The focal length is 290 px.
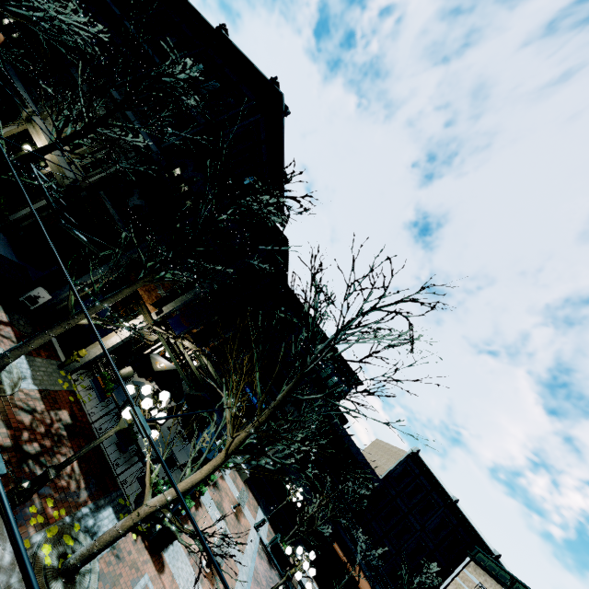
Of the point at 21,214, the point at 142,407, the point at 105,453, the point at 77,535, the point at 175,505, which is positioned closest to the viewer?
the point at 142,407

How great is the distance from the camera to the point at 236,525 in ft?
53.6

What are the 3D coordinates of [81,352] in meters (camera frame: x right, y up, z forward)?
(-7.73, -2.12, 10.68)

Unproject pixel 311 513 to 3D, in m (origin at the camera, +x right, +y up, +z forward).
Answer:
(1.13, -14.58, 19.56)

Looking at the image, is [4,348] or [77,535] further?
[4,348]

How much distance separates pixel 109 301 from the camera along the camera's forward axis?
877 centimetres

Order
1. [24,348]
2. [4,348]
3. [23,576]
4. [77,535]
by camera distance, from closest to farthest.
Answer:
[23,576] < [77,535] < [24,348] < [4,348]

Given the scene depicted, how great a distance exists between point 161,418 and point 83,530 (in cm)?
799

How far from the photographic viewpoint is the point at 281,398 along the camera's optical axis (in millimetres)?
6871

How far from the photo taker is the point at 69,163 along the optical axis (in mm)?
13656

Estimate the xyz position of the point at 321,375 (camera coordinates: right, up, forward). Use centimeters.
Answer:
(253, -752, 2748)

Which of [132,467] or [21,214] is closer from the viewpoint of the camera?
[132,467]

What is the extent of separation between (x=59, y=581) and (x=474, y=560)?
28984 mm

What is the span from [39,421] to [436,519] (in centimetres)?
3215

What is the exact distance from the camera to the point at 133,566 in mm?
8281

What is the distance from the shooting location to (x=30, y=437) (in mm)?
7777

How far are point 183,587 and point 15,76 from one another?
24437mm

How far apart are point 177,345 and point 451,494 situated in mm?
28744

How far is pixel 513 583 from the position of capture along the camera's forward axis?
63.5 feet

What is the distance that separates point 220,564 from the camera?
11.2 metres

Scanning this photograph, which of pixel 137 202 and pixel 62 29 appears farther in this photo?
pixel 62 29

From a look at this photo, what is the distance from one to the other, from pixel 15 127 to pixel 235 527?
2322 cm

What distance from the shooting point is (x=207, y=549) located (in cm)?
207
